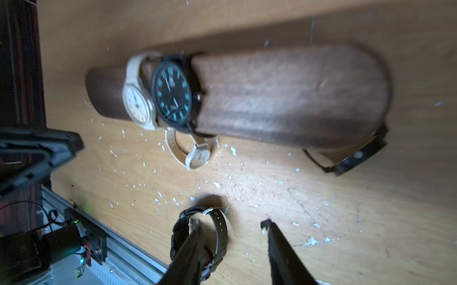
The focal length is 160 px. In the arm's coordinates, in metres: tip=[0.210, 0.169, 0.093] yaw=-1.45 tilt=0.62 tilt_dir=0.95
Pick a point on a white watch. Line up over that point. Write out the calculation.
White watch: pixel (137, 98)
Going straight down, the gripper lands at: (269, 187)
Error right in the image ≈ -0.083 m
Error up in the image ≈ 0.080 m
Image right, in the arm's axes = (cos(yaw), sin(yaw)) = (cos(-1.45), sin(-1.45)) = (0.121, -0.993)
Image up, in the arm's axes = (-sin(yaw), cos(yaw)) = (0.993, 0.121)
Move = error right * image right + error up * image up = -0.083 * (0.121, -0.993) + 0.080 * (0.993, 0.121) = (0.069, 0.092) m
New position = tip + move = (0.210, 0.169) + (0.069, 0.092) = (0.279, 0.261) m
Distance to move = sqrt(0.069^2 + 0.092^2) = 0.115 m
Lined up to begin with (within 0.02 m)? 0.115 >= 0.02, so no
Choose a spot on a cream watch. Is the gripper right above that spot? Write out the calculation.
Cream watch: pixel (197, 157)
Going straight down, the gripper lands at: (269, 187)
Error right in the image ≈ -0.077 m
Error up in the image ≈ 0.027 m
Image right, in the arm's axes = (cos(yaw), sin(yaw)) = (cos(-1.45), sin(-1.45)) = (0.121, -0.993)
Image up, in the arm's axes = (-sin(yaw), cos(yaw)) = (0.993, 0.121)
Move = error right * image right + error up * image up = -0.077 * (0.121, -0.993) + 0.027 * (0.993, 0.121) = (0.017, 0.080) m
New position = tip + move = (0.210, 0.169) + (0.017, 0.080) = (0.227, 0.249) m
Distance to move = sqrt(0.017^2 + 0.080^2) = 0.082 m
Lined up (within 0.02 m)? 0.082 >= 0.02, so no
